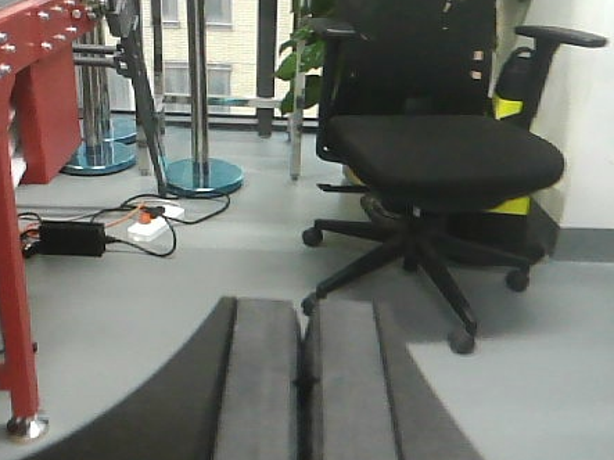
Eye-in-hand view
Q1. If I'm looking through this camera, how far away is point (581, 176)?
A) 3.14 metres
B) 1.99 metres
A1. B) 1.99 metres

Q2. what depth is point (175, 200) at
A) 5.61 metres
B) 3.64 metres
C) 2.36 metres
D) 1.53 metres
A2. C) 2.36 metres

Q3. How far from the camera would you say point (97, 139) is?
A) 4.51 metres
B) 1.46 metres
C) 2.57 metres
A3. C) 2.57 metres

Q4. Between point (347, 435) and point (471, 312), which is at greater depth?
A) point (471, 312)
B) point (347, 435)
A4. A) point (471, 312)

Q5. From point (329, 64), how far is point (347, 435)?
A) 1.53 metres
B) 2.70 metres
C) 0.50 metres
D) 0.87 metres
A5. A) 1.53 metres

Q6. depth from camera for point (507, 105)
A) 3.45 metres
B) 1.94 metres
A6. B) 1.94 metres

Q7. What distance is point (329, 64) from the camera at?
A) 1.56 metres
B) 6.86 metres
C) 3.27 metres
A7. A) 1.56 metres

